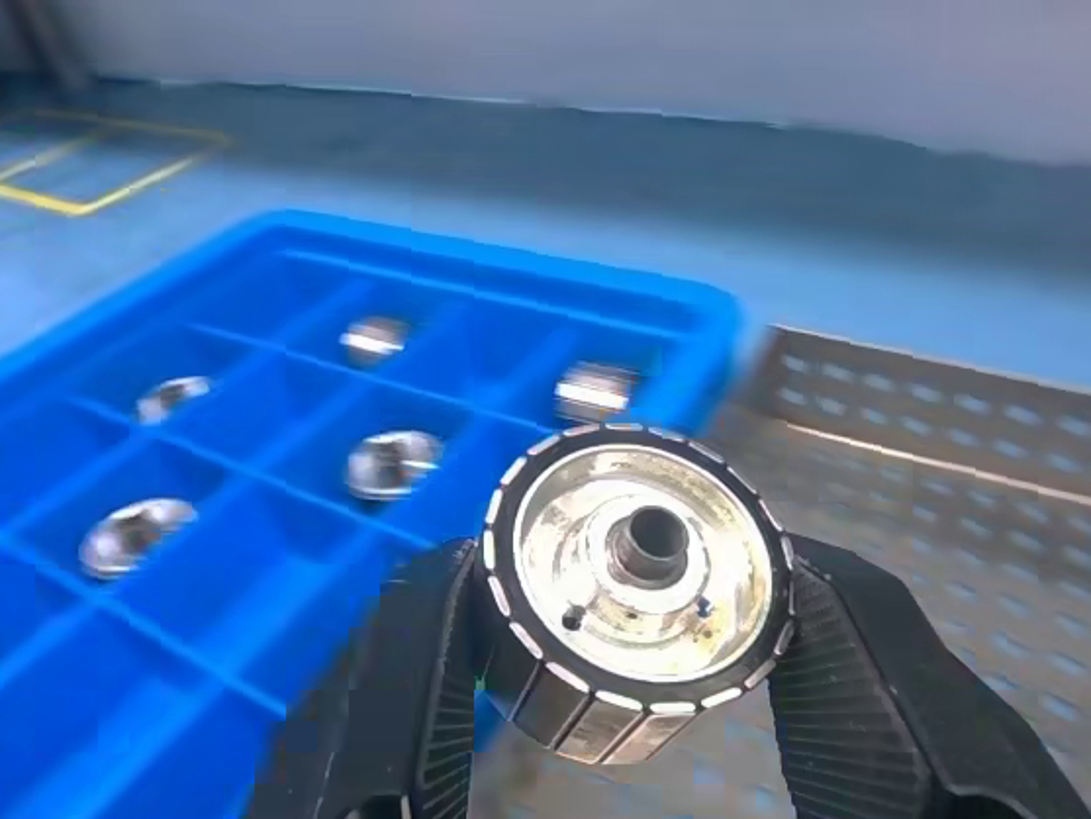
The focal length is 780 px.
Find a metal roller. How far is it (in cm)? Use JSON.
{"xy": [635, 569], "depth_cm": 8.8}
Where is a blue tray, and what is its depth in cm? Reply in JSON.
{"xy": [94, 720], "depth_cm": 21.9}
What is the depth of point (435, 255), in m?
0.315
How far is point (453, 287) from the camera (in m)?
0.317
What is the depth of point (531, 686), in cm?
8.7
